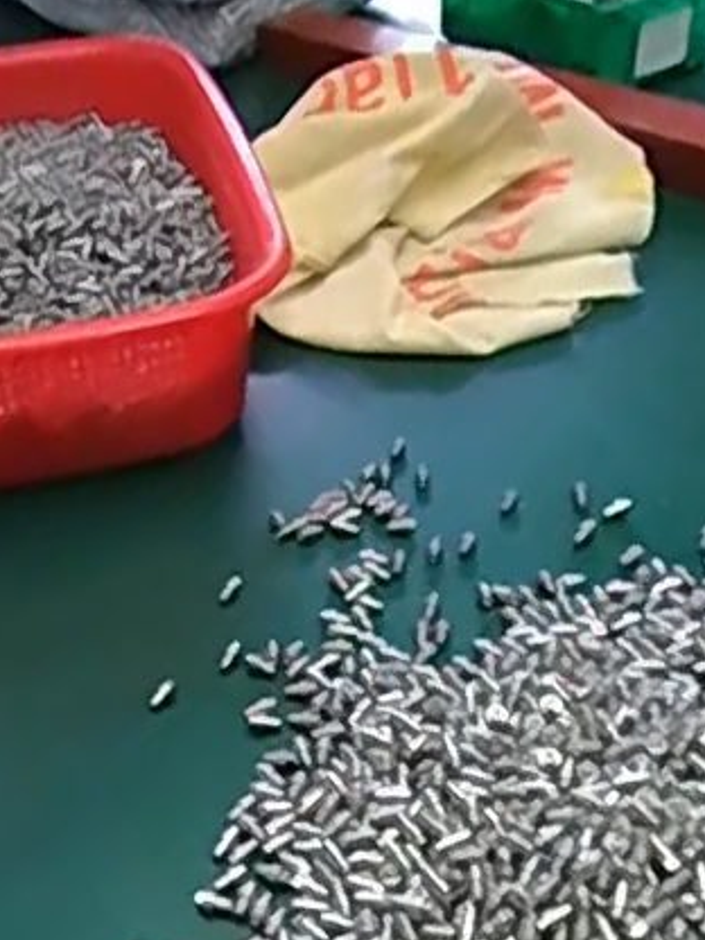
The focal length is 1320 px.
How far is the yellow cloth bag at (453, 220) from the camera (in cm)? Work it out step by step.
Edge pixels: (272, 193), (656, 193)
Physical size ≈ 17.3 cm
Size in the image = 656 - 272 = 384 px
Depth = focal length × physical size / size in the image = 1320 × 17.3 / 384 = 59.5 cm
